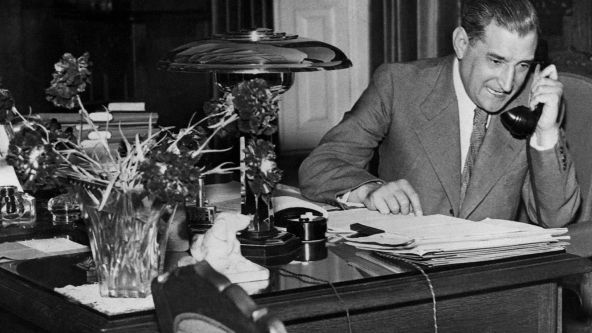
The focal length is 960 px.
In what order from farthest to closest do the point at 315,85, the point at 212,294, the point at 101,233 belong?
the point at 315,85, the point at 101,233, the point at 212,294

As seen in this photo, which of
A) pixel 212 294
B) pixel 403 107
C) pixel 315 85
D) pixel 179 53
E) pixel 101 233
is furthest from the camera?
pixel 315 85

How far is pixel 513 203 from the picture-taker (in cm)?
271

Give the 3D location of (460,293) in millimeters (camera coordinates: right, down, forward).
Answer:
(311, 239, 1816)

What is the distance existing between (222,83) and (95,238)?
0.66 meters

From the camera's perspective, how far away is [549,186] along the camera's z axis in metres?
2.53

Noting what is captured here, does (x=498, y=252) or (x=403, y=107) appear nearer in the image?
(x=498, y=252)

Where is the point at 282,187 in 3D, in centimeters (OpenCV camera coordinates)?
(-4, 6, 285)

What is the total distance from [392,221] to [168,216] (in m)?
0.62

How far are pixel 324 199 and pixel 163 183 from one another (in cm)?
109

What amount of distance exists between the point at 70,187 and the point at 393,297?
61 cm

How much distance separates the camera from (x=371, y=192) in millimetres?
2394

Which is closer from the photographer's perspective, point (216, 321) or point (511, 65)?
point (216, 321)

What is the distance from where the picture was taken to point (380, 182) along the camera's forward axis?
2.47m

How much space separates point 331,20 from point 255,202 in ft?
11.5

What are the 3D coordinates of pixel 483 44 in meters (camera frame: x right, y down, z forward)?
(0.49, -0.32, 2.53)

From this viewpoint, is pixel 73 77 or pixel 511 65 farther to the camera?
pixel 511 65

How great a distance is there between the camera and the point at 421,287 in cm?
177

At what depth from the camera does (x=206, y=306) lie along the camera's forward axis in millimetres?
1176

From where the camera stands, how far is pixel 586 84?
2.70 metres

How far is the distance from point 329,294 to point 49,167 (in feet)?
1.74

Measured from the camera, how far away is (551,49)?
13.0 feet

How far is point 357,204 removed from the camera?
98.0 inches
